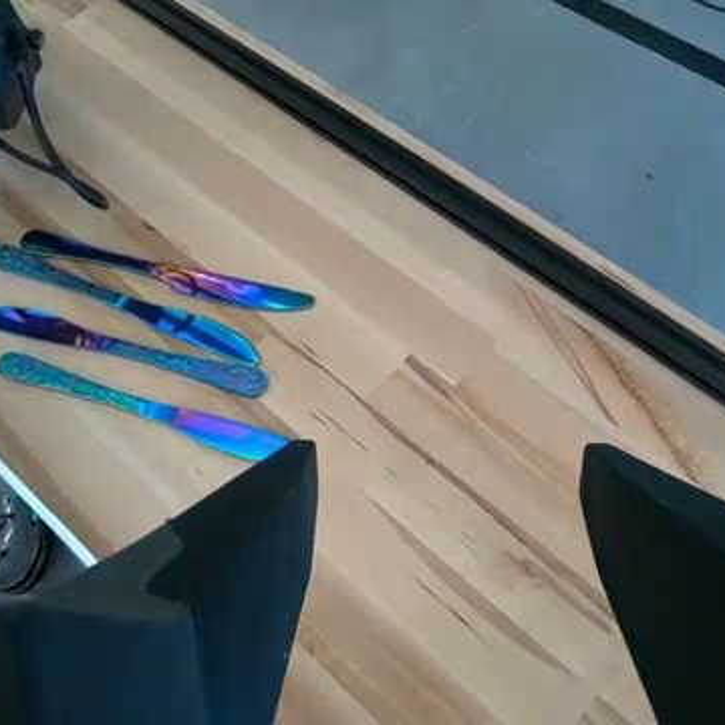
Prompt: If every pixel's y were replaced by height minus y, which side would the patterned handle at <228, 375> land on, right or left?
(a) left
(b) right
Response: a

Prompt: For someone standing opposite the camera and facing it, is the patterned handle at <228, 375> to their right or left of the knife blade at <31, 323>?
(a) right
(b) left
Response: b

